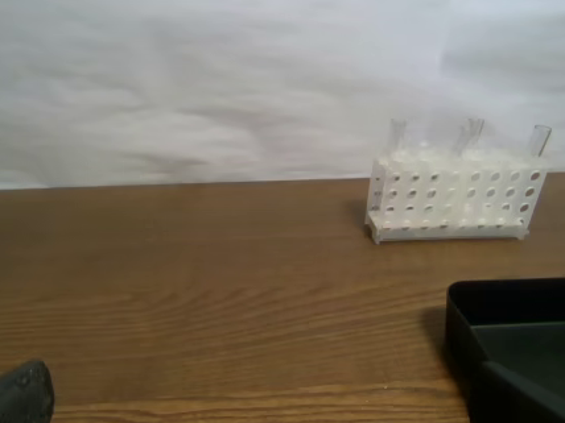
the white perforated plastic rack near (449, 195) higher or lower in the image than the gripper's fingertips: Higher.
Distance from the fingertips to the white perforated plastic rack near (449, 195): 41 cm.
